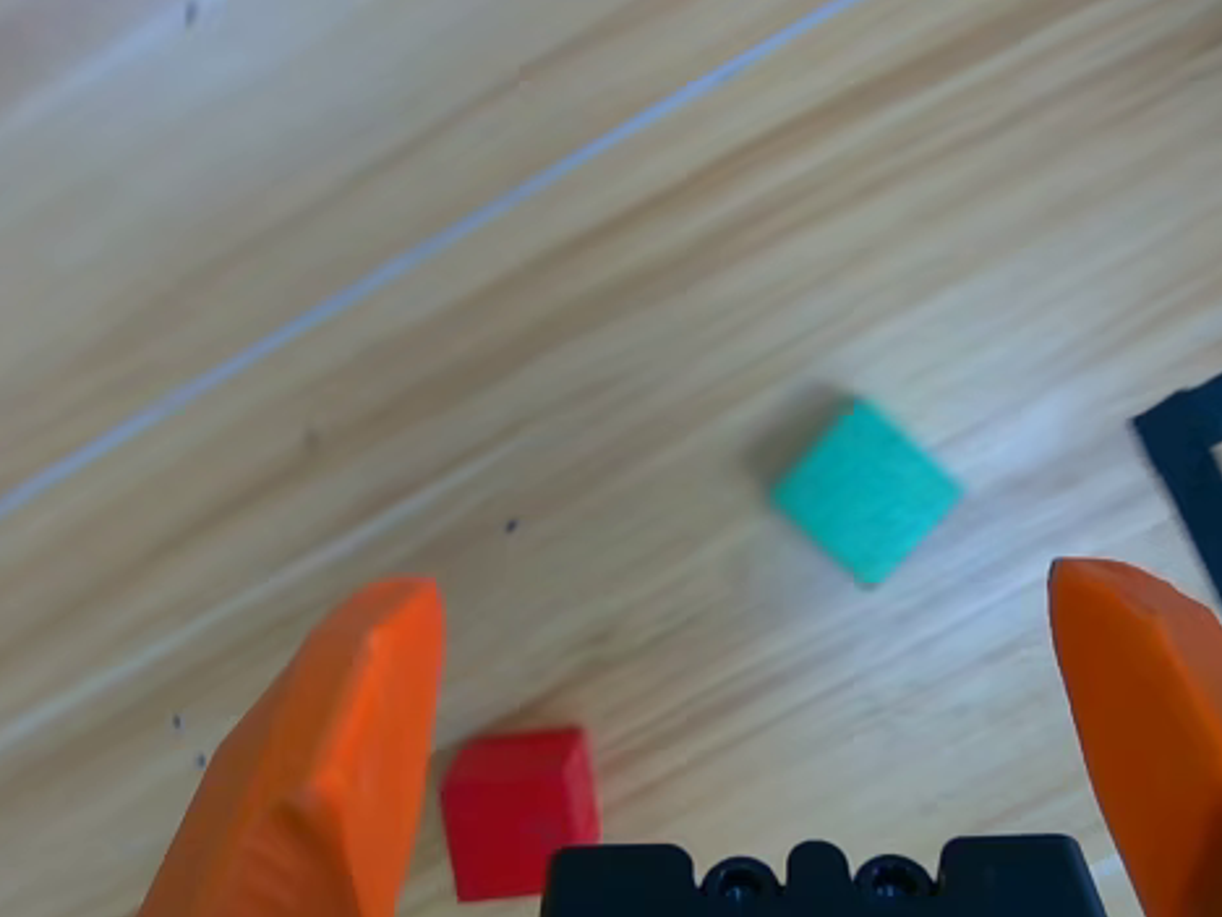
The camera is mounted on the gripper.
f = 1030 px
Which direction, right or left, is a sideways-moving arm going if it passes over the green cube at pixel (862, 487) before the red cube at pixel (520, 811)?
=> Left
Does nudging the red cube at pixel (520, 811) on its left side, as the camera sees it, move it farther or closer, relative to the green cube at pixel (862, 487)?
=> Closer
